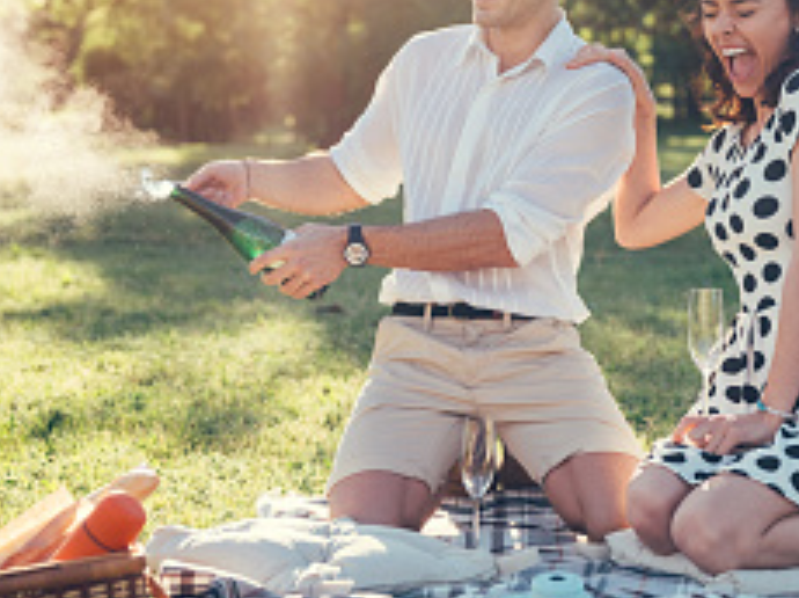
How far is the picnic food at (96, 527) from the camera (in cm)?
375.9
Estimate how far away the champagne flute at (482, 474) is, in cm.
444.9
